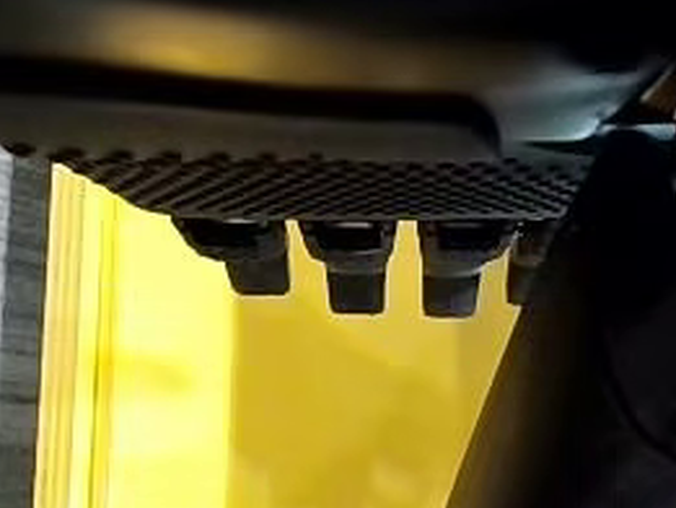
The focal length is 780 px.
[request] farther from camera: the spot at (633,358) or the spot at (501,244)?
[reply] The farther one is the spot at (501,244).
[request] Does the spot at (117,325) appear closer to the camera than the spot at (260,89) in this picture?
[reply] no
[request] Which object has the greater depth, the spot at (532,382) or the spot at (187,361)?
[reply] I'd go with the spot at (187,361).
